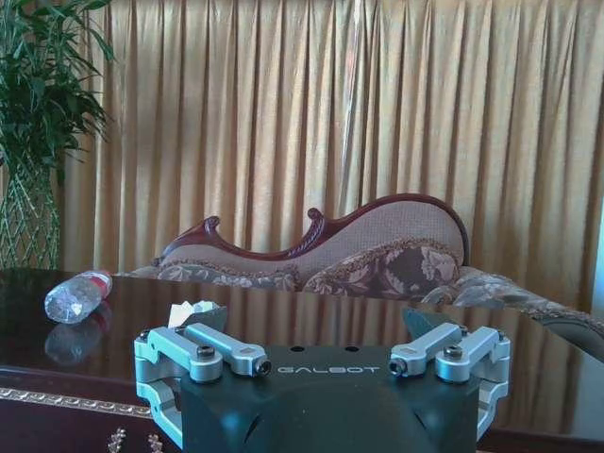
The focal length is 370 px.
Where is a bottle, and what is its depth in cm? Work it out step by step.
Pixel: (72, 301)
Opposite edges: (70, 278), (88, 315)
Apparent span = √((88 - 70)² + (315 - 278)²) = 41 px
Actual span ≈ 6.3 cm
Distance from the camera = focal length × actual span / apparent span = 370 × 6.3 / 41 = 56.9 cm
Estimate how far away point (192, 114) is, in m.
2.576
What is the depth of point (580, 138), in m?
2.332
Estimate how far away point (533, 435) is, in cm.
35.6
